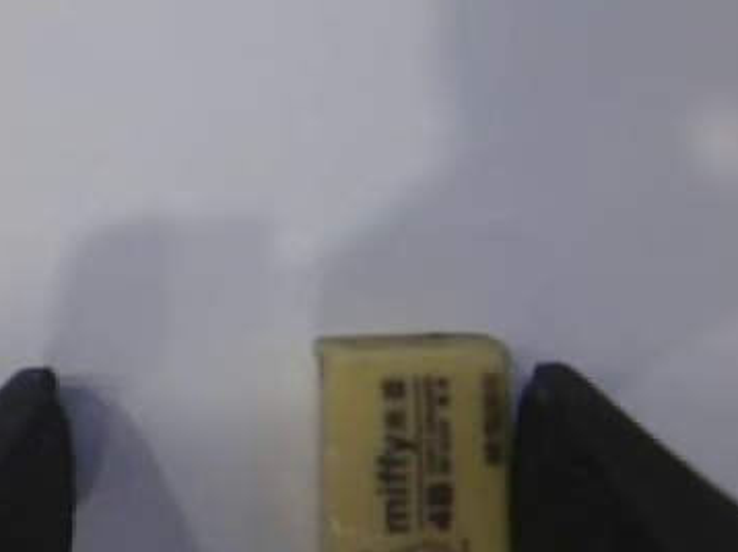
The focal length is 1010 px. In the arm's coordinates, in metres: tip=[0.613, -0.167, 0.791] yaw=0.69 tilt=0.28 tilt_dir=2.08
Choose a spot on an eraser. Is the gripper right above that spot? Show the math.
Eraser: at (415, 478)
Where the gripper would land: (283, 384)
Gap right in the picture ≈ 0.014 m
Gap up in the picture ≈ -0.006 m
Picture right, in the arm's axes = (cos(yaw), sin(yaw)) = (cos(0.69), sin(0.69)) = (0.771, 0.637)
Picture up, in the arm's axes = (-sin(yaw), cos(yaw)) = (-0.637, 0.771)
Move = gap right · picture right + gap up · picture up = 0.014 · (0.771, 0.637) + (-0.006) · (-0.637, 0.771) = (0.015, 0.004) m
New position = tip + move = (0.613, -0.167) + (0.015, 0.004) = (0.628, -0.163) m
Length of the move = √(0.015² + 0.004²) = 0.016 m
Lined up (within 0.02 m)? 0.016 < 0.02, so yes
